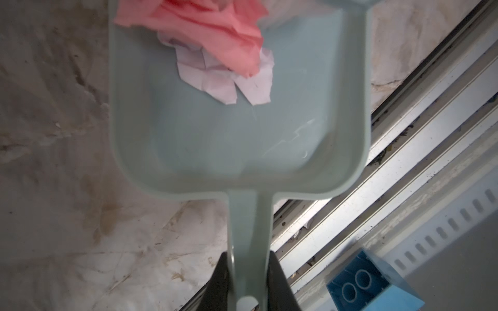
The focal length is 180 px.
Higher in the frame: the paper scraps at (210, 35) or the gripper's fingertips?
the paper scraps at (210, 35)
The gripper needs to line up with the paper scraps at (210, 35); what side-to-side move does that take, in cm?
1.3 cm left
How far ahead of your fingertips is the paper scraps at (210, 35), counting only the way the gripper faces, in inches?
1.0 in
